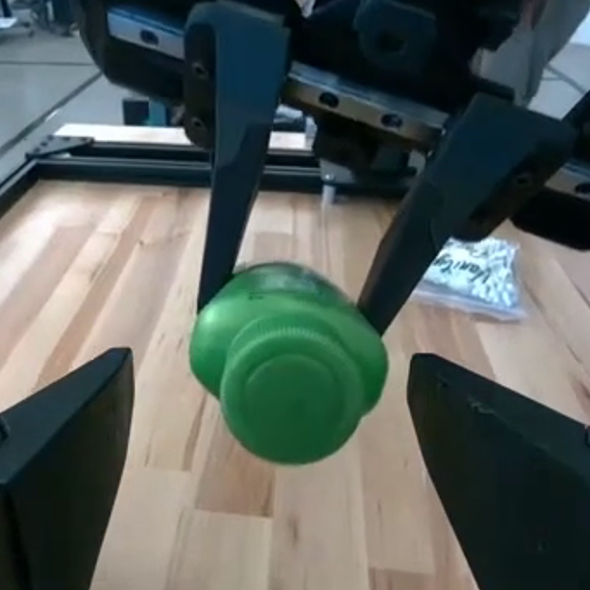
> If the green bottle near (289, 353) tows the white packet near (469, 281) behind it, which way is the pair heading in the image, right or left?
left
> Suppose someone stood far beyond both objects, looking straight back toward the camera. Which would be farther from them, the green bottle near (289, 353) or the white packet near (469, 281)?
the green bottle
> For someone standing opposite the camera and facing it, is the white packet near (469, 281) to their right or left of the green bottle near (289, 353)?
left
> If a flash went off at the camera, which object would its light reach last, the white packet near (469, 281) or the green bottle near (289, 353)?
the white packet
